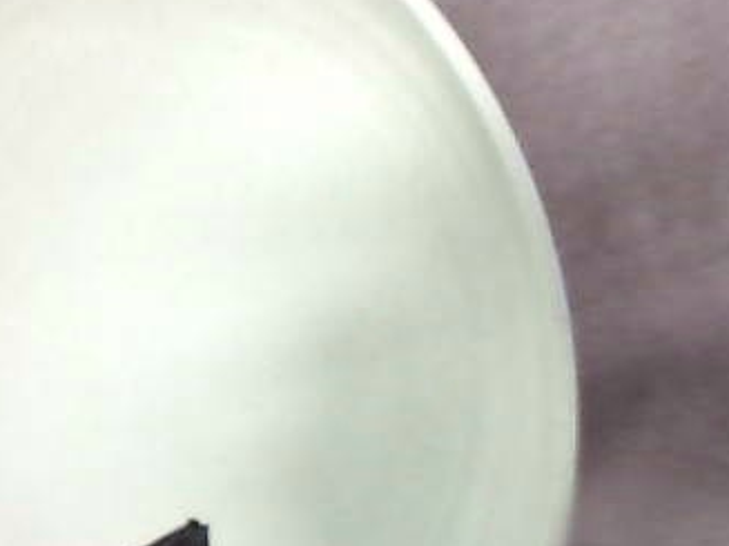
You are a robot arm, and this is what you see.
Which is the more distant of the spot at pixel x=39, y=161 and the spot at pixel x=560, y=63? the spot at pixel x=560, y=63
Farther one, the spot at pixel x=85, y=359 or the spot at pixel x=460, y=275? the spot at pixel x=85, y=359
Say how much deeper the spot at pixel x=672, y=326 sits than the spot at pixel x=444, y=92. approximately 0.156 m
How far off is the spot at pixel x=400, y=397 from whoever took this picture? approximately 0.190 m
